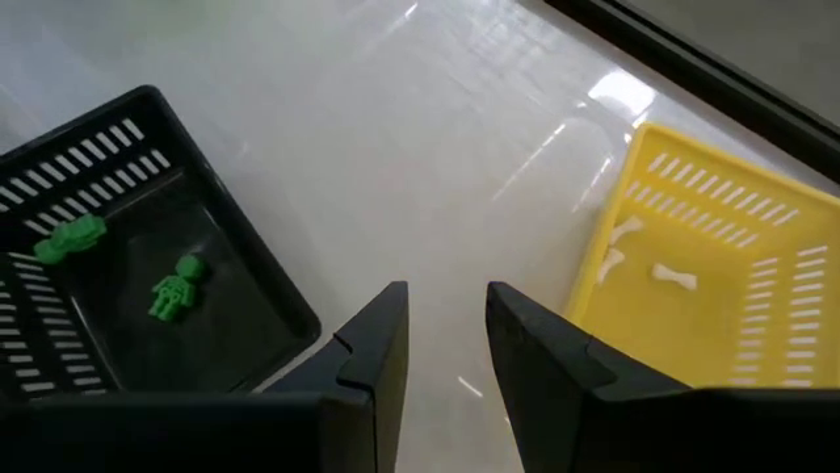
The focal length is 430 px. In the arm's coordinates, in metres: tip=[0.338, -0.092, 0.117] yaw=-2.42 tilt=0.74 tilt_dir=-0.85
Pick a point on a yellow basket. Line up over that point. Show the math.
Yellow basket: pixel (742, 225)
Going straight down, the gripper lands at: (437, 355)
Error right in the picture: about 0.168 m
Error up in the picture: about 0.067 m
Picture right, in the arm's axes = (cos(yaw), sin(yaw)) = (cos(-2.42), sin(-2.42)) = (-0.751, -0.661)
Picture up, in the arm's axes = (-sin(yaw), cos(yaw)) = (0.661, -0.751)
Move = error right * picture right + error up * picture up = 0.168 * (-0.751, -0.661) + 0.067 * (0.661, -0.751) = (-0.082, -0.161) m
Target = tip + move = (0.338, -0.092) + (-0.082, -0.161) = (0.256, -0.253) m
Distance to move = sqrt((-0.082)^2 + (-0.161)^2) = 0.181 m
Lined up before the move (within 0.02 m)? 0.181 >= 0.02, so no
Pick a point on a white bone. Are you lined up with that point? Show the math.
White bone: pixel (663, 273)
Going straight down, the gripper lands at: (437, 355)
Error right in the picture: about 0.128 m
Error up in the picture: about 0.044 m
Picture right, in the arm's axes = (cos(yaw), sin(yaw)) = (cos(-2.42), sin(-2.42)) = (-0.751, -0.661)
Picture up, in the arm's axes = (-sin(yaw), cos(yaw)) = (0.661, -0.751)
Move = error right * picture right + error up * picture up = 0.128 * (-0.751, -0.661) + 0.044 * (0.661, -0.751) = (-0.067, -0.118) m
Target = tip + move = (0.338, -0.092) + (-0.067, -0.118) = (0.271, -0.210) m
Distance to move = sqrt((-0.067)^2 + (-0.118)^2) = 0.136 m
Lined up (within 0.02 m)? 0.136 >= 0.02, so no
